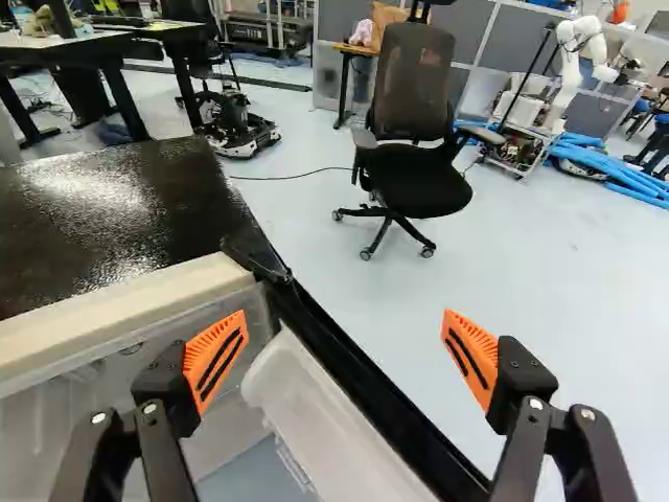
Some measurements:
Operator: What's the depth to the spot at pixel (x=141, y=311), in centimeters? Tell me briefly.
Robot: Estimated at 23 cm.
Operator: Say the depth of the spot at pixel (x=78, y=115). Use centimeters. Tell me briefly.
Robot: Around 235 cm.
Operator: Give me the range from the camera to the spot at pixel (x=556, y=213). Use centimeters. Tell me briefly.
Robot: Roughly 203 cm from the viewpoint.
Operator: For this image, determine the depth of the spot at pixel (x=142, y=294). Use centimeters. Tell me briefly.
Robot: Depth: 24 cm.
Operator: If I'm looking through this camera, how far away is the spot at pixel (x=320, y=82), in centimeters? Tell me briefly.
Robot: Around 296 cm.
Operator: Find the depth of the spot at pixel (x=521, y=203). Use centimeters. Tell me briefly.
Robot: Roughly 208 cm from the viewpoint.
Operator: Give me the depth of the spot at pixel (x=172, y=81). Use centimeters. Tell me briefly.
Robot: Roughly 336 cm from the viewpoint.
